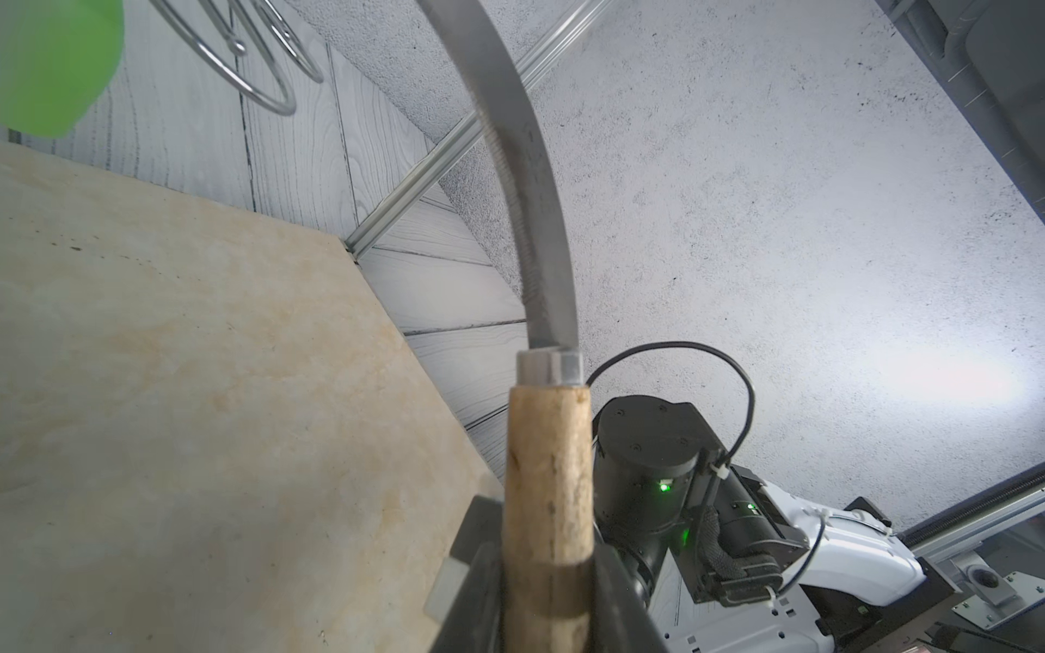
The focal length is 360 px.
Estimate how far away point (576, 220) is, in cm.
67.6
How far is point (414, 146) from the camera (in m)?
0.667
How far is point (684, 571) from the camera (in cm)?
25.2
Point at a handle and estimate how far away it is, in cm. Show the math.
Position in the image: (546, 529)
Edge pixels: (503, 519), (592, 519)
Apparent span = 592 - 503 = 89 px
Real span: about 1.8 cm
Depth = focal length * real span / apparent span = 360 * 1.8 / 89 = 7.3 cm
